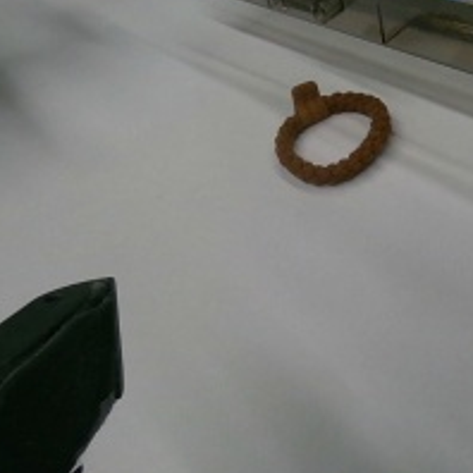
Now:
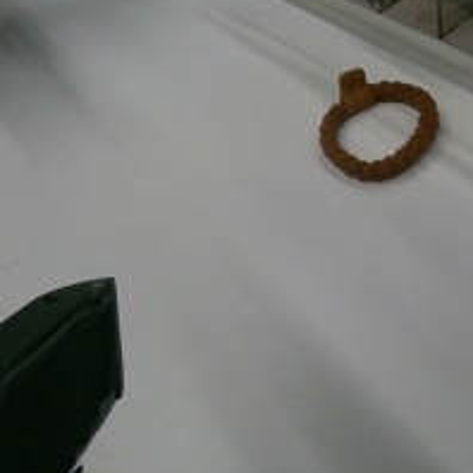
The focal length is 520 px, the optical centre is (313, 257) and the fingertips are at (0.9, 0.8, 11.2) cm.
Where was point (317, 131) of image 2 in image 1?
[273, 142]
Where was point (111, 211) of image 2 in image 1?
[71, 234]
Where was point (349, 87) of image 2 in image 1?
[303, 100]
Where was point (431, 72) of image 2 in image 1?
[380, 82]
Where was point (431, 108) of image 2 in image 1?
[382, 113]
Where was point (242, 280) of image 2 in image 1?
[202, 290]
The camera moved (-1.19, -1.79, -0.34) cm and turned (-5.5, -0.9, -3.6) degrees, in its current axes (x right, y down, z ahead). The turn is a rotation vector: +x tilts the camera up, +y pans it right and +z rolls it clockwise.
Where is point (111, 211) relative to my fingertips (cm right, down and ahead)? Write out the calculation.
In image 1: (71, 234)
Lens distortion: small
With the camera's turn undone = (71, 234) rotated by (5.5, 0.9, 3.6) degrees = (82, 169)
Disparity in y = 169 − 211 = -42 px
Pixels from centre = 169 − 257 = -88 px
Depth = (focal length × move down − pixels from centre × move ahead) ÷ disparity = (520 × (-1.79) − (-88) × (-0.34)) ÷ (-42) = (-930.8 − 29.92) ÷ (-42) = -960.72 ÷ (-42) = 22.9 cm
Right of the camera = (x − centre x) × depth ÷ focal length = (111 − 313) × 22.9 ÷ 520 = -8.9 cm
Down from the camera = (y − centre y) × depth ÷ focal length = (211 − 257) × 22.9 ÷ 520 = -2.0 cm
Offset = (right, down, depth) − fingertips = (-8.9, -2.0, 22.9) − (0.9, 0.8, 11.2) = (-9.8, -2.8, 11.7) cm
Between the fingers? no
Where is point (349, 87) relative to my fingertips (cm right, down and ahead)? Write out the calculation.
In image 1: (303, 100)
Lens distortion: small
With the camera's turn undone = (303, 100) rotated by (5.5, 0.9, 3.6) degrees = (323, 44)
Disparity in y = 44 − 87 = -43 px
Pixels from centre = 44 − 257 = -213 px
Depth = (focal length × move down − pixels from centre × move ahead) ÷ disparity = (520 × (-1.79) − (-213) × (-0.34)) ÷ (-43) = (-930.8 − 72.42) ÷ (-43) = -1003.22 ÷ (-43) = 23.3 cm
Right of the camera = (x − centre x) × depth ÷ focal length = (349 − 313) × 23.3 ÷ 520 = 1.6 cm
Down from the camera = (y − centre y) × depth ÷ focal length = (87 − 257) × 23.3 ÷ 520 = -7.6 cm
Offset = (right, down, depth) − fingertips = (1.6, -7.6, 23.3) − (0.9, 0.8, 11.2) = (0.7, -8.4, 12.1) cm
Between the fingers? no
